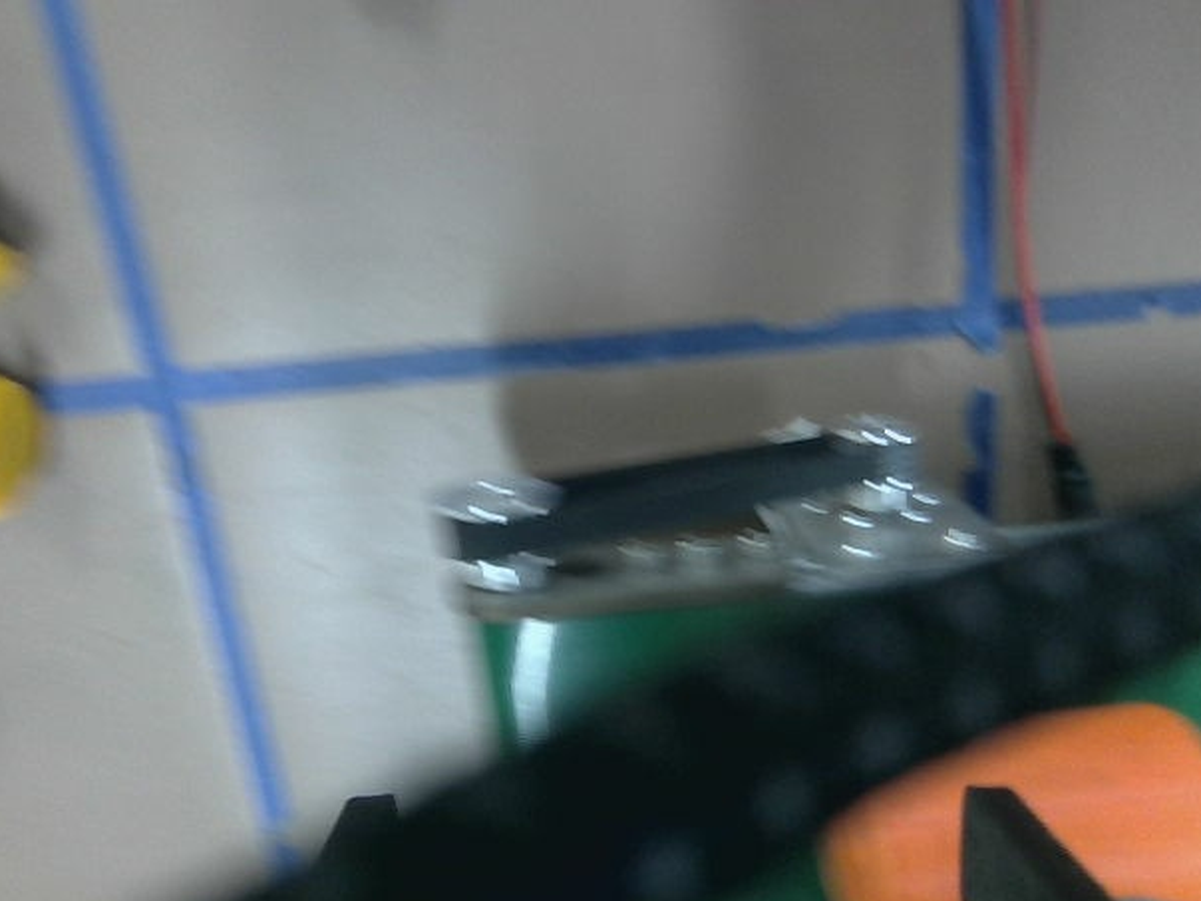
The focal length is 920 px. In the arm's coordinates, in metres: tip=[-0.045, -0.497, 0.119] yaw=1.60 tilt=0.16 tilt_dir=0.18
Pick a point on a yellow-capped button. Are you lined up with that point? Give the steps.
Yellow-capped button: at (0, 416)
Spot straight below the gripper: (651, 682)
Gap right in the image ≈ -0.174 m
Gap up in the image ≈ 0.051 m
Image right, in the arm's axes = (cos(yaw), sin(yaw)) = (cos(1.60), sin(1.60)) = (-0.029, 1.000)
Image up, in the arm's axes = (-sin(yaw), cos(yaw)) = (-1.000, -0.029)
Move = gap right * image right + gap up * image up = -0.174 * (-0.029, 1.000) + 0.051 * (-1.000, -0.029) = (-0.046, -0.175) m
New position = tip + move = (-0.045, -0.497) + (-0.046, -0.175) = (-0.091, -0.672) m
Distance to move = sqrt((-0.046)^2 + (-0.175)^2) = 0.181 m
Lined up (within 0.02 m)? 0.181 >= 0.02, so no
